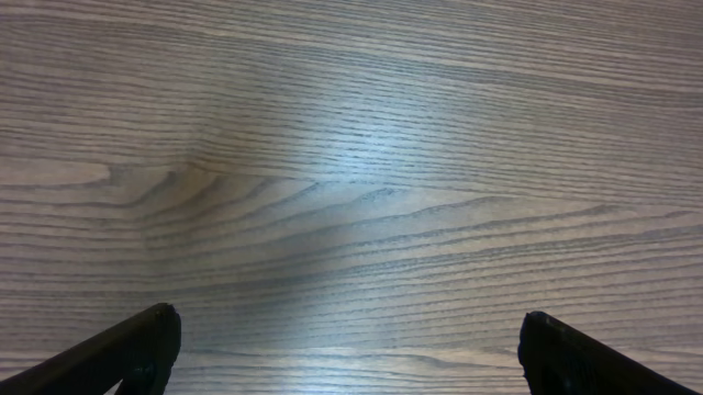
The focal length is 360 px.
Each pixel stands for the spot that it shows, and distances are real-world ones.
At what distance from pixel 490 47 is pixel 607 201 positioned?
0.156 metres

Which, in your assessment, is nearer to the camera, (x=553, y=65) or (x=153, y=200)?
(x=153, y=200)

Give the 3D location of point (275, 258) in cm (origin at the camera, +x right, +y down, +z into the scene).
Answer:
(-5.3, 4.1, 24.6)

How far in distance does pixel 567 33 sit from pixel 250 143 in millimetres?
248

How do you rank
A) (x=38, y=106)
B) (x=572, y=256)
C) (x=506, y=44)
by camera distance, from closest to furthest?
(x=38, y=106), (x=506, y=44), (x=572, y=256)

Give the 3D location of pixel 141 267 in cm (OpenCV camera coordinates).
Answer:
(-13.9, 4.5, 23.3)

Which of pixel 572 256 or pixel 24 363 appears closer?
pixel 24 363

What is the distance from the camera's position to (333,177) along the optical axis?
0.813 feet

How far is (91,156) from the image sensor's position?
0.222 metres

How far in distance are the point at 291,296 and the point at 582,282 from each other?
0.763ft

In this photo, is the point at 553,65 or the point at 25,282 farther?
the point at 553,65

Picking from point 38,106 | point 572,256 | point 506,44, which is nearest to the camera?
point 38,106

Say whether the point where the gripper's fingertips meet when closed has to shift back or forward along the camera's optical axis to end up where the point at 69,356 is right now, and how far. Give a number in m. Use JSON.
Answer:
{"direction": "back", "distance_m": 0.031}

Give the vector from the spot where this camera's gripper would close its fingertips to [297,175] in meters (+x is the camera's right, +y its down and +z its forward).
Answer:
(-0.037, -0.050, 0.148)

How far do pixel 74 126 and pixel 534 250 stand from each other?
0.332 meters

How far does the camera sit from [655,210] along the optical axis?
0.292 m

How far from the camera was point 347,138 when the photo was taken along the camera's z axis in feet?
0.810

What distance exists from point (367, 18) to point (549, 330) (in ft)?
0.737

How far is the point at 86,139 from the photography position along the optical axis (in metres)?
0.221

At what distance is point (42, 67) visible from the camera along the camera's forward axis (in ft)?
0.702

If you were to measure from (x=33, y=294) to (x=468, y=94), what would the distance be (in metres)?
0.319

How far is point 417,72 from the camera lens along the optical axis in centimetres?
25.1

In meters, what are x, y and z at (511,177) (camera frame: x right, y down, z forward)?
(0.120, -0.016, 0.269)

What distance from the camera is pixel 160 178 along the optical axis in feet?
0.754

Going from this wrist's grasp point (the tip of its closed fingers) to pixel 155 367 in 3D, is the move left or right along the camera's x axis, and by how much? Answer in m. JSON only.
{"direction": "left", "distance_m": 0.046}

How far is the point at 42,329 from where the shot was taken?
0.226 metres

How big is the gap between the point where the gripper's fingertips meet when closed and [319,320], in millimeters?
170
